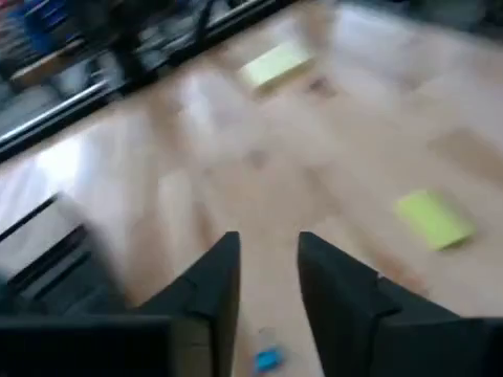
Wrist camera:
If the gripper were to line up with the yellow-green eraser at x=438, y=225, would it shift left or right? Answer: right
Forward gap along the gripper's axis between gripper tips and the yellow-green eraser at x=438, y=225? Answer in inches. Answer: 4.0
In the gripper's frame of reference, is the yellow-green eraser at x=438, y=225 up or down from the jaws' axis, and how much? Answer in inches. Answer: down by 1.6
